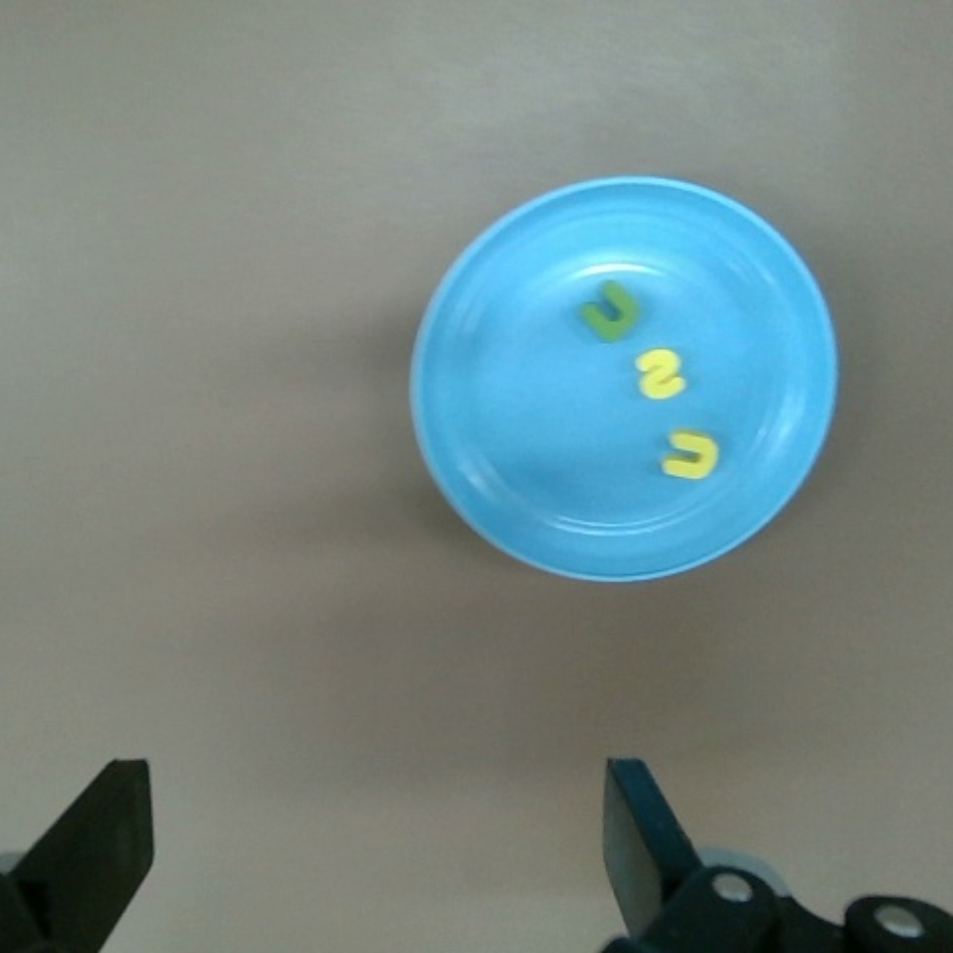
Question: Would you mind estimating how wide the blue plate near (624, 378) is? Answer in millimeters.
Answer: Roughly 193 mm.

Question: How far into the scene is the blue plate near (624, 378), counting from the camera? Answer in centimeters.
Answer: It's 37.6 cm away.

